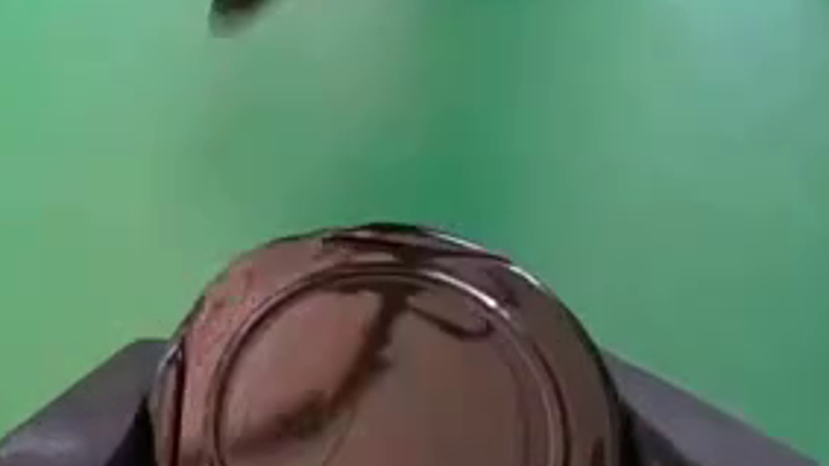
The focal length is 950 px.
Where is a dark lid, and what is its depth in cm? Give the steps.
Pixel: (388, 417)
Edges: (162, 458), (619, 458)
Size in pixels = 619 - 162 = 457 px
True size ~ 4.0 cm
Depth = focal length * true size / size in pixels = 950 * 4.0 / 457 = 8.3 cm
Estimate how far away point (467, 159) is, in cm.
26.3
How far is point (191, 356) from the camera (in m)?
0.087
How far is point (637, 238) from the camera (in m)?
0.246
